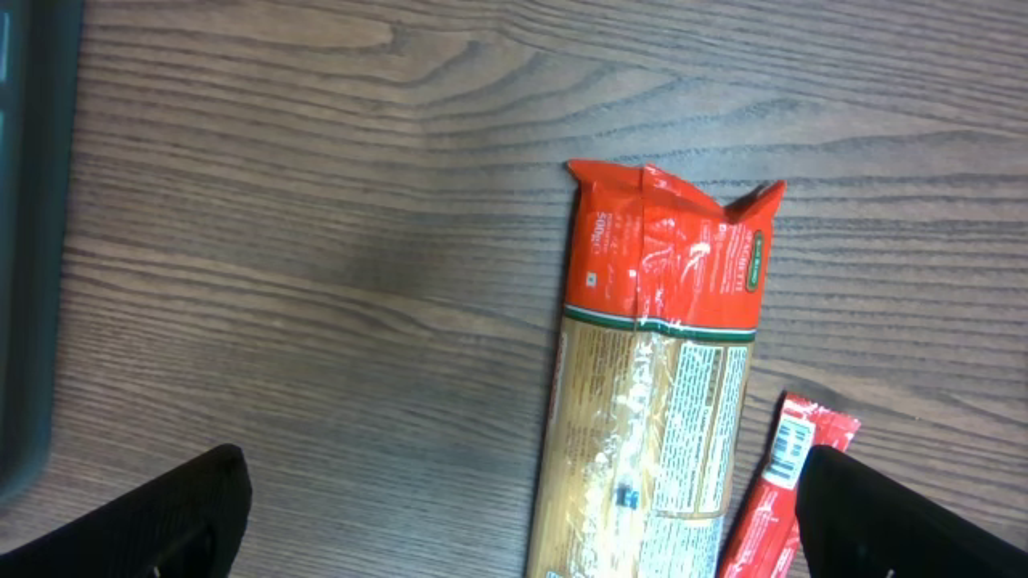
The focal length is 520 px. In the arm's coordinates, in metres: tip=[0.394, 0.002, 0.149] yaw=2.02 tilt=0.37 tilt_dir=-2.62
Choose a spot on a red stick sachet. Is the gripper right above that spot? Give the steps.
Red stick sachet: pixel (762, 551)
Spot straight below the gripper: (523, 333)
Error right in the picture ≈ 0.116 m
Error up in the picture ≈ -0.103 m
Picture right, in the arm's axes = (cos(yaw), sin(yaw)) = (cos(2.02), sin(2.02)) = (-0.434, 0.901)
Picture up, in the arm's axes = (-sin(yaw), cos(yaw)) = (-0.901, -0.434)
Move = error right × picture right + error up × picture up = 0.116 × (-0.434, 0.901) + (-0.103) × (-0.901, -0.434) = (0.042, 0.149) m
New position = tip + move = (0.394, 0.002) + (0.042, 0.149) = (0.436, 0.151) m
Distance to move = √(0.042² + 0.149²) = 0.155 m
Lined up (within 0.02 m)? 0.155 ≥ 0.02, so no
